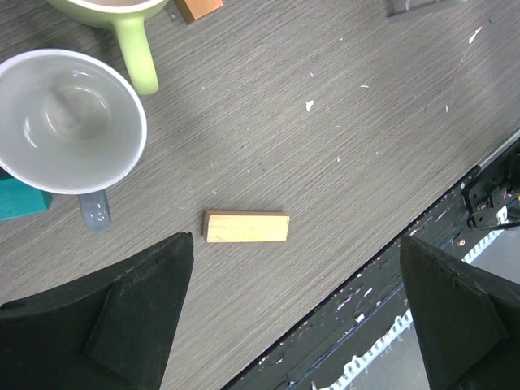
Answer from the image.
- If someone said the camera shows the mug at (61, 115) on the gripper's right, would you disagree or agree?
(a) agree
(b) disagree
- (b)
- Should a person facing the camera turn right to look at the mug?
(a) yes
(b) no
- (a)
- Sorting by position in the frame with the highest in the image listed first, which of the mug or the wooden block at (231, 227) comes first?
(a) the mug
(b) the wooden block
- (a)
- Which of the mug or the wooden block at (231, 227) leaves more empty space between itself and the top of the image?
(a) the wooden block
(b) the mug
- (a)
